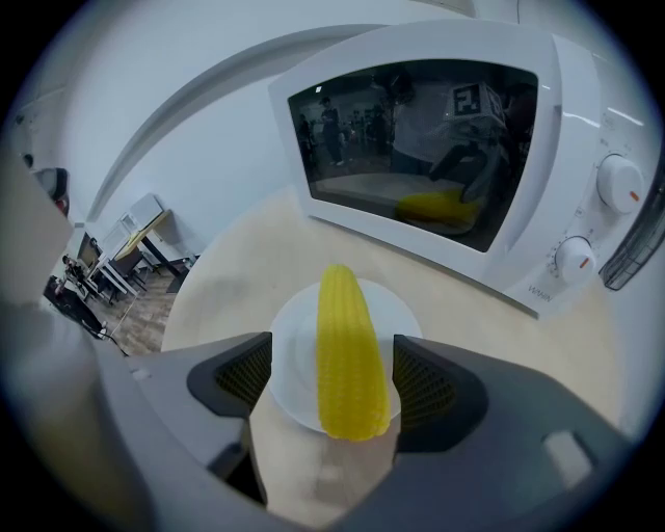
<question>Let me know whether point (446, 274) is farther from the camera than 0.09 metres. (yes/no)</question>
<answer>yes</answer>
